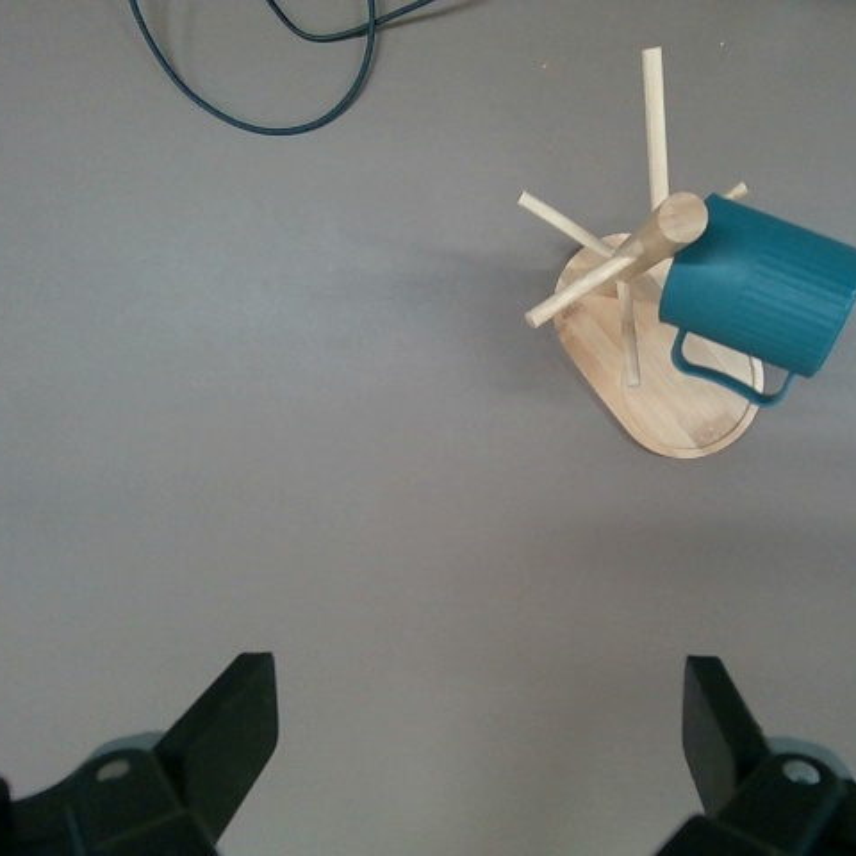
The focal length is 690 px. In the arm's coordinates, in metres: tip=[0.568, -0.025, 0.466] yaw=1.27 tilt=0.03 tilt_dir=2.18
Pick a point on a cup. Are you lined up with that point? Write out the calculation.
Cup: pixel (764, 286)
Going straight down, the gripper lands at: (504, 469)
Gap right in the image ≈ 0.141 m
Gap up in the image ≈ 0.125 m
Image right, in the arm's axes = (cos(yaw), sin(yaw)) = (cos(1.27), sin(1.27)) = (0.296, 0.955)
Image up, in the arm's axes = (-sin(yaw), cos(yaw)) = (-0.955, 0.296)
Move = gap right · image right + gap up · image up = 0.141 · (0.296, 0.955) + 0.125 · (-0.955, 0.296) = (-0.078, 0.172) m
Target = tip + move = (0.568, -0.025) + (-0.078, 0.172) = (0.490, 0.147) m
Distance to move = √((-0.078)² + 0.172²) = 0.189 m
Lined up (within 0.02 m)? 0.189 ≥ 0.02, so no
